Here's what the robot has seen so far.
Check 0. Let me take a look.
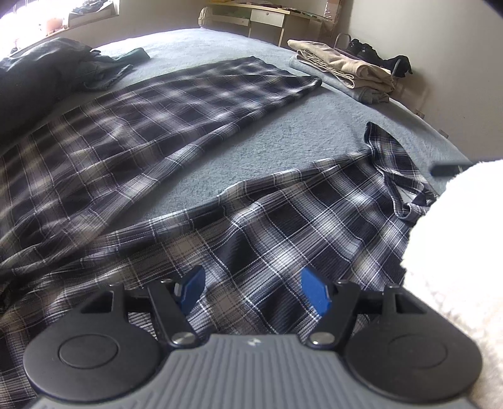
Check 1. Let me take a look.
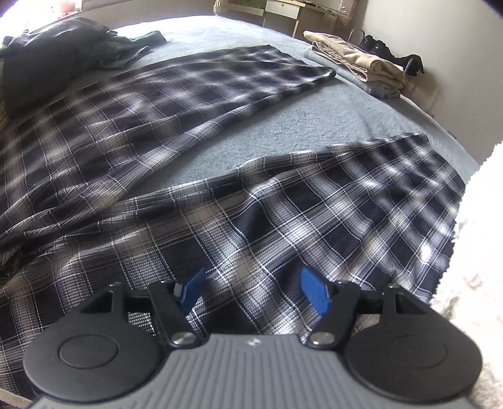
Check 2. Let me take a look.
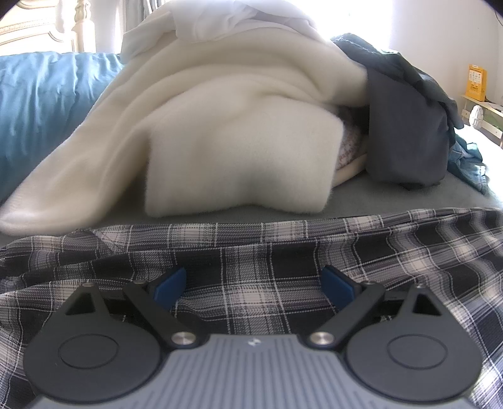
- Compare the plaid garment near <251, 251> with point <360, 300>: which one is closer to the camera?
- Point <360, 300>
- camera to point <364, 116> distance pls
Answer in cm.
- Around 24.1 cm
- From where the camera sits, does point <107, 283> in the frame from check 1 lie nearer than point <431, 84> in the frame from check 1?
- Yes
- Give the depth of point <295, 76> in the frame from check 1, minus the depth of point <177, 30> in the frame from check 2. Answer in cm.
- 22.5 cm
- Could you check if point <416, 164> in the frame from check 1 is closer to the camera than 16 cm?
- No
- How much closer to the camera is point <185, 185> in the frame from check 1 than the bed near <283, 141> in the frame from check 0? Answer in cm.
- 9.7 cm
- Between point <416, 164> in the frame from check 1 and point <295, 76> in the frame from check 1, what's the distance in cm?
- Around 26.9 cm
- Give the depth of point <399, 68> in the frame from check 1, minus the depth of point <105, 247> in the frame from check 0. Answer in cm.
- 26.4 cm
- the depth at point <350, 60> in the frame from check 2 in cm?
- Around 19.3 cm
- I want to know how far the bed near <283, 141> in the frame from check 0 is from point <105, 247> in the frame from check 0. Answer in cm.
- Around 23.1 cm
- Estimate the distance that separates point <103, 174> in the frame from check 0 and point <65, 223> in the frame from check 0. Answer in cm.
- Around 6.5 cm
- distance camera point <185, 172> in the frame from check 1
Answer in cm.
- Around 20.6 cm
